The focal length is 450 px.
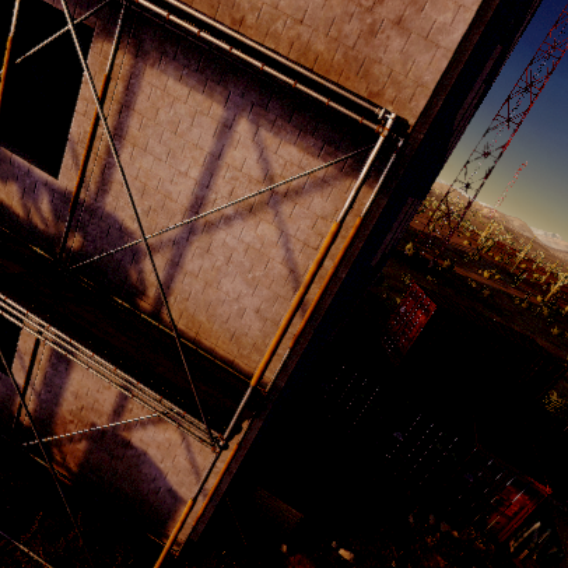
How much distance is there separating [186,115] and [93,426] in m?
5.67

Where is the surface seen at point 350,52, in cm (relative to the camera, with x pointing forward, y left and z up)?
(586, -81, 273)

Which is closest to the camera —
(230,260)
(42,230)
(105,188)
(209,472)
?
(209,472)

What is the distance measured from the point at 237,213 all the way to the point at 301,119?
150 centimetres

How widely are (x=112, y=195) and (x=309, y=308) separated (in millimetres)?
3563

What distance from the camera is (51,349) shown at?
816 cm

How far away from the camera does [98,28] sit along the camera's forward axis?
22.4 feet

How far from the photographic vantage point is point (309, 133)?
20.2 ft

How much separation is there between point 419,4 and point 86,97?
4.69 m

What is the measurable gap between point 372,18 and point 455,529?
43.1 ft

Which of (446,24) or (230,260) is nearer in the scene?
(446,24)

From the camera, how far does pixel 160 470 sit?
7.90m

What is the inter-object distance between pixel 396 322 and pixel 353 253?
36.6 ft

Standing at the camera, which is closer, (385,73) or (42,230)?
(385,73)

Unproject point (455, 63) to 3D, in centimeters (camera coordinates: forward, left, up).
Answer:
(566, -202, 253)

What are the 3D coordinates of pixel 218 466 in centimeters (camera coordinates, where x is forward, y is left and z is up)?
(749, 115, -323)

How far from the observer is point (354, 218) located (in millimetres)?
6138

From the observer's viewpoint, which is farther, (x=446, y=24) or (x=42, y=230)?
(x=42, y=230)

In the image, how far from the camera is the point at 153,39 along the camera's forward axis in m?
6.62

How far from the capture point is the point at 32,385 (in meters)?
8.47

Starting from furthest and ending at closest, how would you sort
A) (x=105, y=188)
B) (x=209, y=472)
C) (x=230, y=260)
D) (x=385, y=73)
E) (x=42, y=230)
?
(x=42, y=230) > (x=105, y=188) > (x=230, y=260) > (x=385, y=73) > (x=209, y=472)

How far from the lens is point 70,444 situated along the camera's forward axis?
27.7 ft

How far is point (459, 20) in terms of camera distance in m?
5.46
